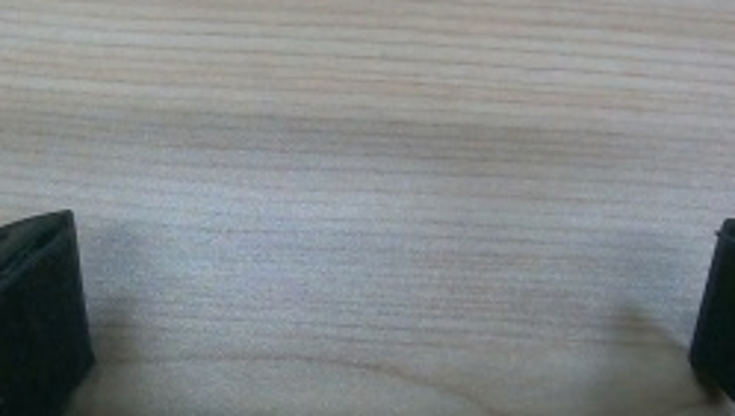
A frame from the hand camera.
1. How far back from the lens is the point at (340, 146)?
4.5in.
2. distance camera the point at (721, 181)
4.6in.
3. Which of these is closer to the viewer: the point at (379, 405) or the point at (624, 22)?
The point at (379, 405).
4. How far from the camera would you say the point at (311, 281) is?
4.1in.
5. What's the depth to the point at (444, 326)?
4.0in.
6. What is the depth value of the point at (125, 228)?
4.1in.
